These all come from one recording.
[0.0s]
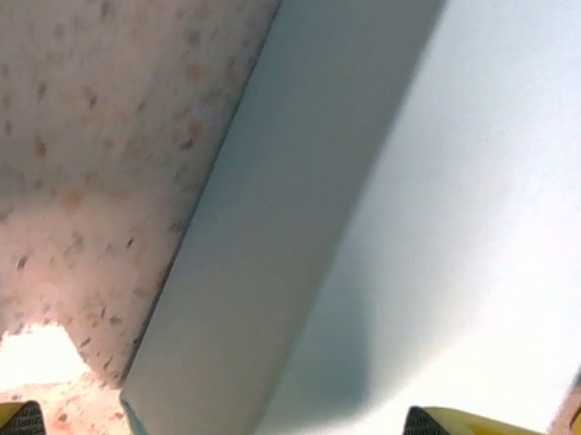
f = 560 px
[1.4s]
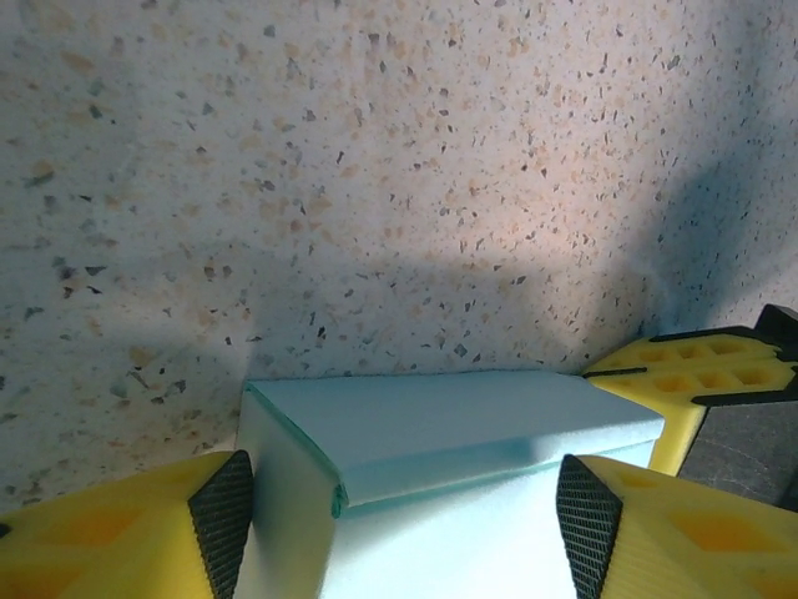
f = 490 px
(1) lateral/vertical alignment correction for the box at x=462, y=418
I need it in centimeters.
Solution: 1.2 cm right and 0.4 cm up
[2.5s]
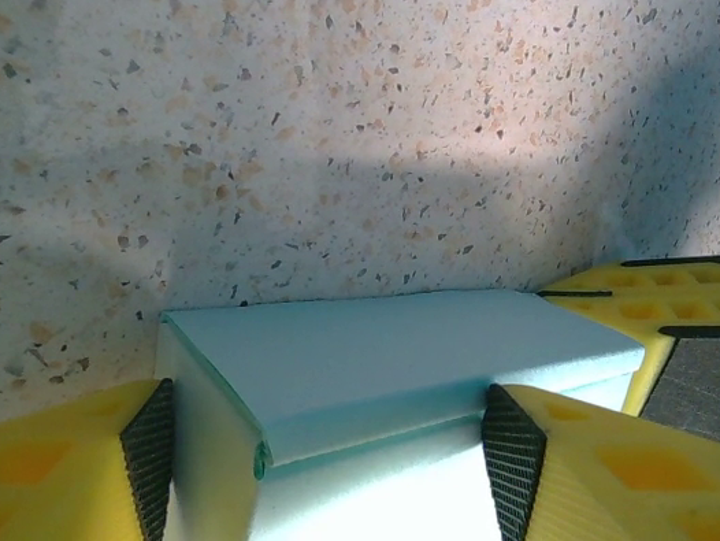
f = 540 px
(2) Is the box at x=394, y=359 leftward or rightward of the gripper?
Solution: right
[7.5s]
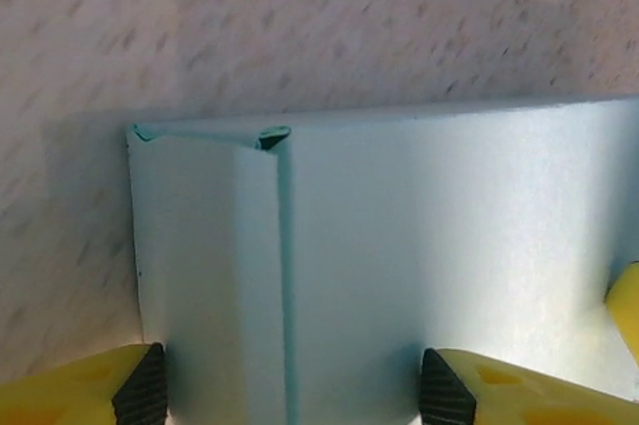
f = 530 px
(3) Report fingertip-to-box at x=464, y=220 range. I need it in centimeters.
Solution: 4.2 cm
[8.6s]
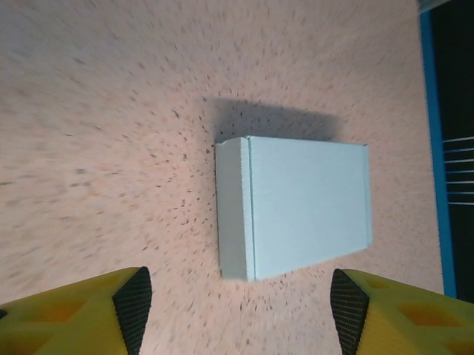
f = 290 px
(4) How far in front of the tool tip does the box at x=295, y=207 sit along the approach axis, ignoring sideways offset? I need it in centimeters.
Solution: 12.2 cm
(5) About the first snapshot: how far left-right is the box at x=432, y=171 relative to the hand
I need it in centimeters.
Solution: 3.3 cm right
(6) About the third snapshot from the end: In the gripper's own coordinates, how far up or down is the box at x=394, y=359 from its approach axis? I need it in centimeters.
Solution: 0.6 cm up
